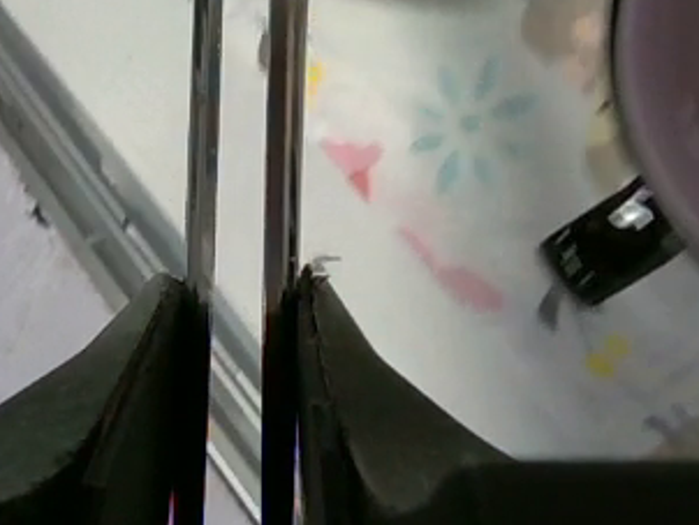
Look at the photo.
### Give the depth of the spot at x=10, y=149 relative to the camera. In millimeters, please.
approximately 386 mm

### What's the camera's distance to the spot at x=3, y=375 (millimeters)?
approximately 439 mm

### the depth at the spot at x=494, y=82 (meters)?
approximately 0.246 m

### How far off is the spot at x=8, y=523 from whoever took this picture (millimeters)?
approximately 56 mm

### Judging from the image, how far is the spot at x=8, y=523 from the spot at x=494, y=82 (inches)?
approximately 8.3 in

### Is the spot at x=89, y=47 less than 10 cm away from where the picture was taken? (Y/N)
N

